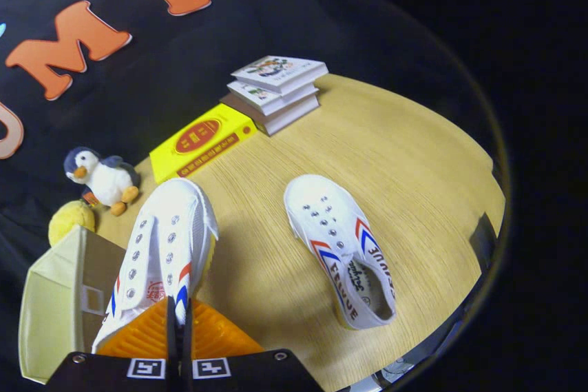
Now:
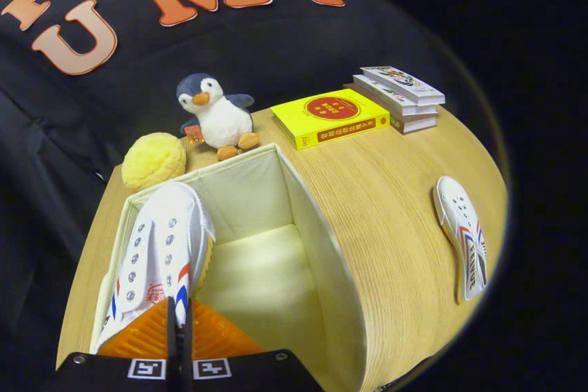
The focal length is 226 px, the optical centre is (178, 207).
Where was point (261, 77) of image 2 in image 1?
[148, 121]
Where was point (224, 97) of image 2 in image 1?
[99, 163]
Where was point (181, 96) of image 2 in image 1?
[67, 174]
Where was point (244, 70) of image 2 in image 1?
[131, 119]
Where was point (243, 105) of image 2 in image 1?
[116, 165]
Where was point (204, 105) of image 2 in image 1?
[86, 176]
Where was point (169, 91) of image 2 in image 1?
hidden
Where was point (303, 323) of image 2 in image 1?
hidden
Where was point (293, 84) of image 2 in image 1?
[177, 118]
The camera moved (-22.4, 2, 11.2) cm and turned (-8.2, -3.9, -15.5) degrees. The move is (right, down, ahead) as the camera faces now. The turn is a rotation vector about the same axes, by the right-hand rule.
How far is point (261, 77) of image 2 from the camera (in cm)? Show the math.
In image 1: (148, 121)
Lens distortion: too large to triangulate
Depth by eye ≈ 57.6 cm
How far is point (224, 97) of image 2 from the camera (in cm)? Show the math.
In image 1: (99, 163)
Lens distortion: too large to triangulate
Depth by eye ≈ 44.8 cm
